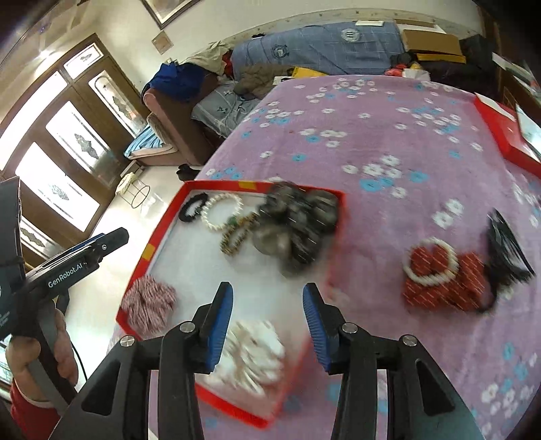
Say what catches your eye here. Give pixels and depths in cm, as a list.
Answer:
- blurred white ruffled scrunchie (252, 355): 16.0 cm

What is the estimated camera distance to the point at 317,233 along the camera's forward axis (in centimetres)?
18.8

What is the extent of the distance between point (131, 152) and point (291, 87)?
260.2 centimetres

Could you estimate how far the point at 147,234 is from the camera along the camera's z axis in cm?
174.1

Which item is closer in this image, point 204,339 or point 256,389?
point 204,339

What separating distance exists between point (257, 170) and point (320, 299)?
0.274 metres

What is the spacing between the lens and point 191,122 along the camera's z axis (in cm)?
150.5

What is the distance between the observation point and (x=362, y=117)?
32.2 cm

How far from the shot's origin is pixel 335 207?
0.210 m

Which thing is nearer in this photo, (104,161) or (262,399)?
(262,399)

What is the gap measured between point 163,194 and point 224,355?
213.2cm

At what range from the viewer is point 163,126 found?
1457mm

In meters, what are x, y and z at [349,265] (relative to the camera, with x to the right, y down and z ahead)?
(0.087, 0.034, 0.208)

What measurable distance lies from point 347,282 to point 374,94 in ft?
1.423

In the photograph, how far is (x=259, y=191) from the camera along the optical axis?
0.284 m

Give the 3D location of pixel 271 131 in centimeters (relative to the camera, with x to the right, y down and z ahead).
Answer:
(0.8, -20.6, 38.7)

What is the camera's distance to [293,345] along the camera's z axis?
0.182 metres

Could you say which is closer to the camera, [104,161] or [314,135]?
[314,135]
